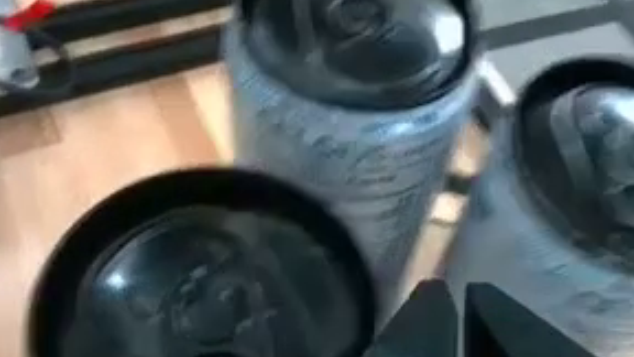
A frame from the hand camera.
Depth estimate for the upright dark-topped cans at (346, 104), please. Around 14.1 centimeters
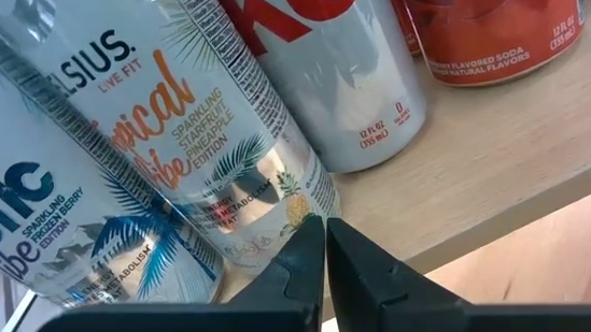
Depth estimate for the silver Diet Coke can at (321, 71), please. Around 12.7 centimeters
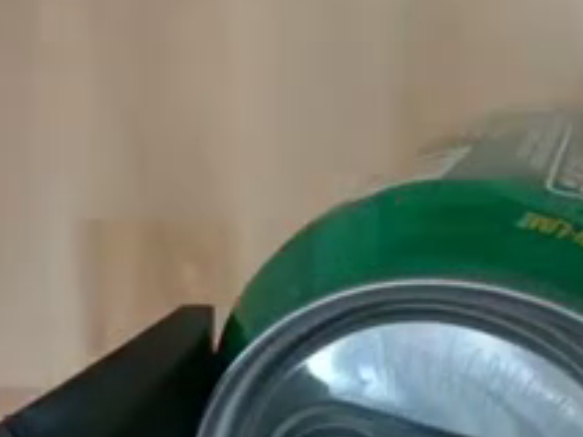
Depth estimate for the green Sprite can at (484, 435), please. Around 8.2 centimeters
